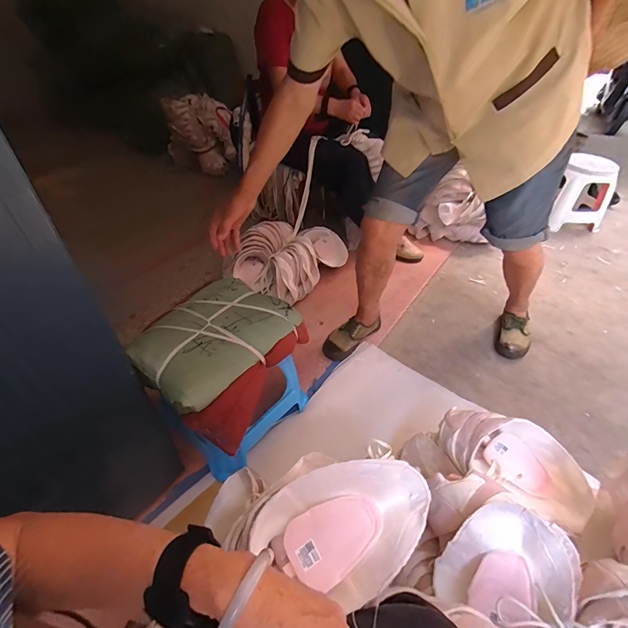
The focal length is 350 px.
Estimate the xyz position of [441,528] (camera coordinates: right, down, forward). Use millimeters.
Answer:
(208, 350, 565)

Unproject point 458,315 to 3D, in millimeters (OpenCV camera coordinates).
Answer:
(542, 6, 1299)

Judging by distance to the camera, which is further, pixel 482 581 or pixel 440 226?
pixel 440 226

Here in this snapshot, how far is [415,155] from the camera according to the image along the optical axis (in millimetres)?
814

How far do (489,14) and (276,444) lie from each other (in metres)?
0.927

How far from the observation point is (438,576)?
56.0cm

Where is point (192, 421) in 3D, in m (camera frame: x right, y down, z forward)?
(-0.216, 0.190, 0.614)

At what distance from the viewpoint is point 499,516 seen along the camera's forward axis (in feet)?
1.663

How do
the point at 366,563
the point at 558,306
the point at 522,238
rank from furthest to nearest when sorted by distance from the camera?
the point at 558,306, the point at 522,238, the point at 366,563

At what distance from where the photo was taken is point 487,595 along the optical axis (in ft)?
1.665

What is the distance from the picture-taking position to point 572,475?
25.58 inches

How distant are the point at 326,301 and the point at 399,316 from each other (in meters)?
0.280

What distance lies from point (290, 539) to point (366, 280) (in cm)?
71.0

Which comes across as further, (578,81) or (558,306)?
(558,306)

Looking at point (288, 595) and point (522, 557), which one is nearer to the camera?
point (288, 595)

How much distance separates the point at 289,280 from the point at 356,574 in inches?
38.24

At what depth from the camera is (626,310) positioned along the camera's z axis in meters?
1.405

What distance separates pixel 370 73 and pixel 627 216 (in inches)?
70.52

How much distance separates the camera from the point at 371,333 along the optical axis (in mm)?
1185

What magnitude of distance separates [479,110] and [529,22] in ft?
0.486

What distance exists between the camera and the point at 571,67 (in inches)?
26.05

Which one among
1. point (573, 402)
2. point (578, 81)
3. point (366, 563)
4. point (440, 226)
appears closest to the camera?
point (366, 563)

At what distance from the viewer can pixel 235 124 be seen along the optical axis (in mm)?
1585
